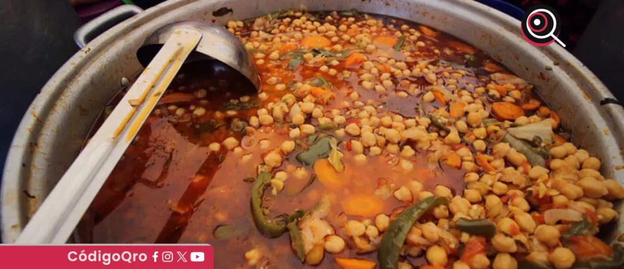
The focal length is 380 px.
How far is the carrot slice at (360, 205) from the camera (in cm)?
26.8
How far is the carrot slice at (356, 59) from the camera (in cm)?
39.9
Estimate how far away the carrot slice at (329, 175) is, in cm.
28.6
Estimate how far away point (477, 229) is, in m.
0.24
